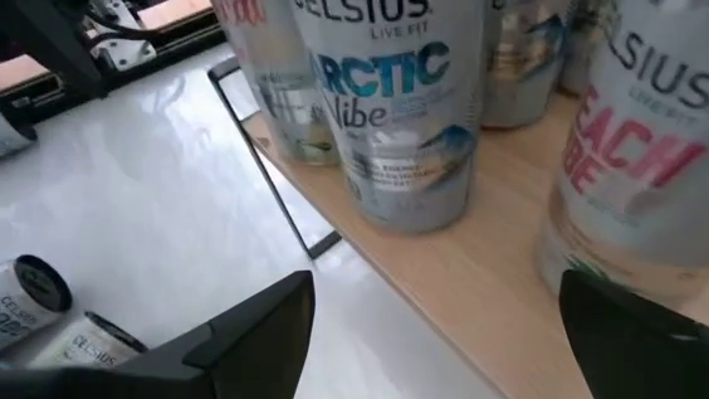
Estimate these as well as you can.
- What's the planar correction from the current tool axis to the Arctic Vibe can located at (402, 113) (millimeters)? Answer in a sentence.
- Aligning the claw with the Arctic Vibe can located at (402, 113) in the tool frame takes 10 mm to the left and 45 mm up.
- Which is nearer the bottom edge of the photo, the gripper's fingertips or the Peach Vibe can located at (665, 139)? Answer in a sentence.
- The gripper's fingertips are nearer the bottom of the photo than the Peach Vibe can located at (665, 139).
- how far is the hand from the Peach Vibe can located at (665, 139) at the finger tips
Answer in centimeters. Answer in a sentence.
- The gap between the jaw tips and the Peach Vibe can located at (665, 139) is about 6.2 cm.
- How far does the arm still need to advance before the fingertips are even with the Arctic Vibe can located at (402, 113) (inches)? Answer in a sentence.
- The approach-axis offset between the TCP and the Arctic Vibe can located at (402, 113) is 1.0 in.
